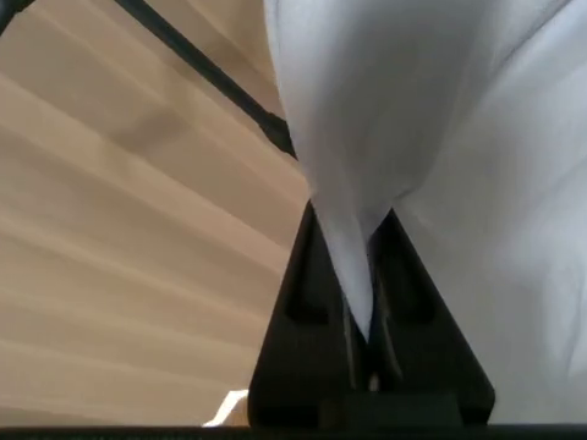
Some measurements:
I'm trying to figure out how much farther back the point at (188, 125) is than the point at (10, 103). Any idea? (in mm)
It's 113 mm deeper.

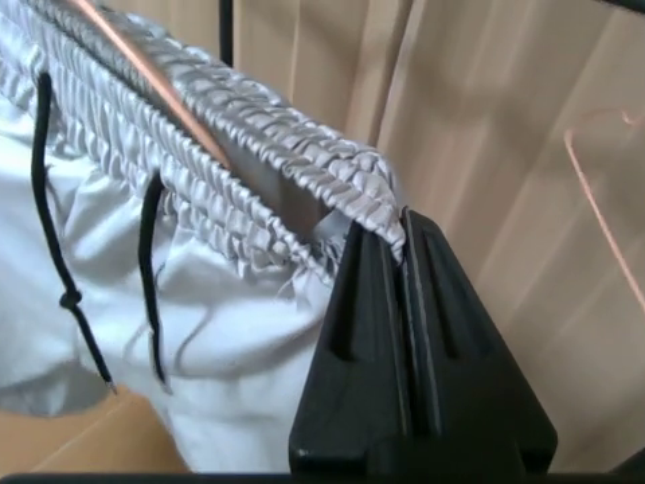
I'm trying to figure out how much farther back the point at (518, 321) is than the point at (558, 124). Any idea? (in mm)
It's 314 mm deeper.

